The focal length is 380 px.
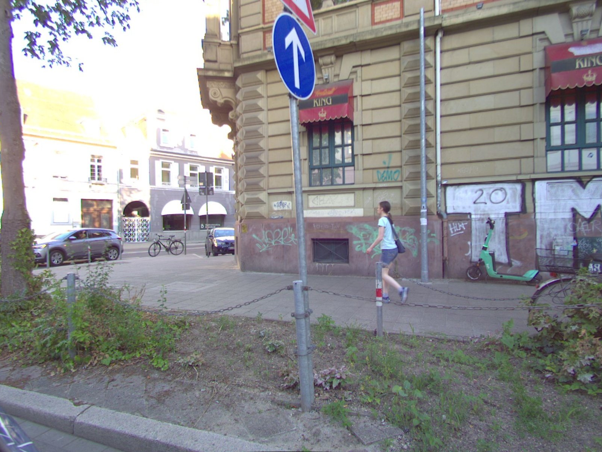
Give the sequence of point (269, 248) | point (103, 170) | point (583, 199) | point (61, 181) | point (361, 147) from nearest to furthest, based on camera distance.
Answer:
point (583, 199) < point (361, 147) < point (269, 248) < point (61, 181) < point (103, 170)

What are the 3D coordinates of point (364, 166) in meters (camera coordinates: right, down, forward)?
(1.40, -1.28, 8.39)

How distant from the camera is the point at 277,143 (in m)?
9.17

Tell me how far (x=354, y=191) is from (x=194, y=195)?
31609mm

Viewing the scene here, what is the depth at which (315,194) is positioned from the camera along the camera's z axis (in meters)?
8.78

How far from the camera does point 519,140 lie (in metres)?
7.29

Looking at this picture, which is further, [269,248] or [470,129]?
[269,248]

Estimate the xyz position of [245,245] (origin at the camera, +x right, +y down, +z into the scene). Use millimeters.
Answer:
(-1379, 482, 9299)

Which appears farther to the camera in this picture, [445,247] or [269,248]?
[269,248]

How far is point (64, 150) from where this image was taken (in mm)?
29302

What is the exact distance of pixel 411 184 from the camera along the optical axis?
7852mm

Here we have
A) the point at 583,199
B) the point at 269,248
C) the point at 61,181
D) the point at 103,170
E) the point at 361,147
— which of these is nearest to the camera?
the point at 583,199

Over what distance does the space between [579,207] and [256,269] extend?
6.68m

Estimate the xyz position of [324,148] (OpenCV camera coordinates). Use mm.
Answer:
(534, -1745, 8785)

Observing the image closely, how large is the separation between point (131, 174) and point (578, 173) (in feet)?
128

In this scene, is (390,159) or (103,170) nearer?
(390,159)

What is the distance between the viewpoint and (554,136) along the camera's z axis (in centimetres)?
720

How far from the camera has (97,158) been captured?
3110cm

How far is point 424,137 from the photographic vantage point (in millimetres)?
7472

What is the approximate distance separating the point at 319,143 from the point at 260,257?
3.00 meters

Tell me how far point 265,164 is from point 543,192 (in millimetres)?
5861

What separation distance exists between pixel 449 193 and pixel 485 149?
106 centimetres

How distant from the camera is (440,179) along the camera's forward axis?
7742 mm
